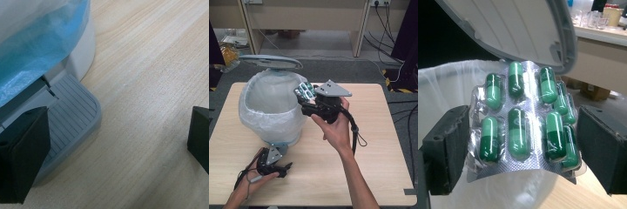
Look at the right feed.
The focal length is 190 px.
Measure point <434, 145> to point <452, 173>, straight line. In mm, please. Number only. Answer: 15
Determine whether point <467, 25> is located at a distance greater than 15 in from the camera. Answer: no
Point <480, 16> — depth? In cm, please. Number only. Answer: 23.7
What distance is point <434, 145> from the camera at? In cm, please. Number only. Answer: 6.4
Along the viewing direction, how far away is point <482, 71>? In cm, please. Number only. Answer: 29.9
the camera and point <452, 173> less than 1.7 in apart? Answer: no
